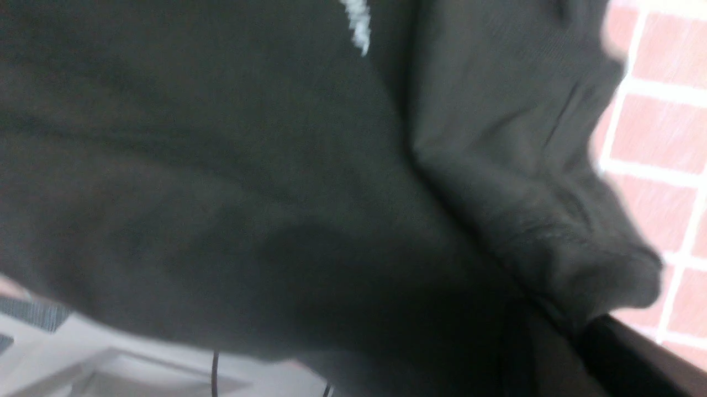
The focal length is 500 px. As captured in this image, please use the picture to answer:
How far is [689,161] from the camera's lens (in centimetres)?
23.3

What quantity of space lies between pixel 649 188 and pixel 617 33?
0.073 metres

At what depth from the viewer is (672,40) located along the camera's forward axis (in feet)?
0.739

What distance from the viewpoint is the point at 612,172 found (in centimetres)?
23.6

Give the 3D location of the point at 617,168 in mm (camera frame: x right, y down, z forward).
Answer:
(119, -18, 236)

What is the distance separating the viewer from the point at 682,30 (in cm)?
22.4

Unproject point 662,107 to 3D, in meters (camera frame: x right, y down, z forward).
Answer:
(0.137, -0.046, 0.230)

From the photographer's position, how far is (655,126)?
0.232 m

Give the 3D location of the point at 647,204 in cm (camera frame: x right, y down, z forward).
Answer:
(13.4, -0.2, 23.8)

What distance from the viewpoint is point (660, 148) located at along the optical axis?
23.3 centimetres

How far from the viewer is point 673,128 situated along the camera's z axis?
231mm

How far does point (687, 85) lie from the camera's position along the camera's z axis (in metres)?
0.228

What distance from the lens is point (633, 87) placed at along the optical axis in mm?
230
